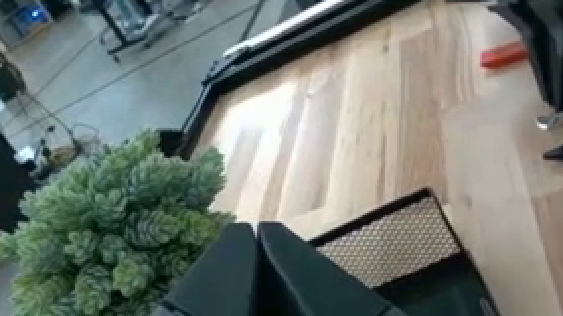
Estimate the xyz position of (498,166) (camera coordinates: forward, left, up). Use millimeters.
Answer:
(406, -130, -5)

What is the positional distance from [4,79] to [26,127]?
20.43 inches

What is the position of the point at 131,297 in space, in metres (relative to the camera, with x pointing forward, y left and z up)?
(0.324, 0.078, -0.072)

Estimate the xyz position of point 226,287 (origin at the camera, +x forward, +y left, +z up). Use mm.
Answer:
(79, 7, -16)

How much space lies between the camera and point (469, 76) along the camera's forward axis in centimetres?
52.0

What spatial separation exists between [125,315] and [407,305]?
14.7cm

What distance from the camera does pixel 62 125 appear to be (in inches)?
176.36

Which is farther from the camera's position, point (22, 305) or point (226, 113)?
point (226, 113)

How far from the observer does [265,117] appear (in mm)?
675

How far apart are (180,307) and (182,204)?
0.286 metres

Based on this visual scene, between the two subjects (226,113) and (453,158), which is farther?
(226,113)

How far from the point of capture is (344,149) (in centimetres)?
52.8

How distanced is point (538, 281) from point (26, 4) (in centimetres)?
540.6

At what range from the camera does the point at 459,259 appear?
1.136 feet

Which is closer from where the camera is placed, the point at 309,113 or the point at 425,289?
the point at 425,289

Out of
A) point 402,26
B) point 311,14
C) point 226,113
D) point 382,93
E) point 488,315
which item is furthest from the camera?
point 311,14

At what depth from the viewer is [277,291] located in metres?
0.085

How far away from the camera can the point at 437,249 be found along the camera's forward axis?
346 mm

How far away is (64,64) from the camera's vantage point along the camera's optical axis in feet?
16.863

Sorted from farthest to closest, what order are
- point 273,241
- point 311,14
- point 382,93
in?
point 311,14, point 382,93, point 273,241

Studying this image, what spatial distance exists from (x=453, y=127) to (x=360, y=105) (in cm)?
12.3

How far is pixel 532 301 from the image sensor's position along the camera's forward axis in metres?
0.310

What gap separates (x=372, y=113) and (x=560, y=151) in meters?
0.196
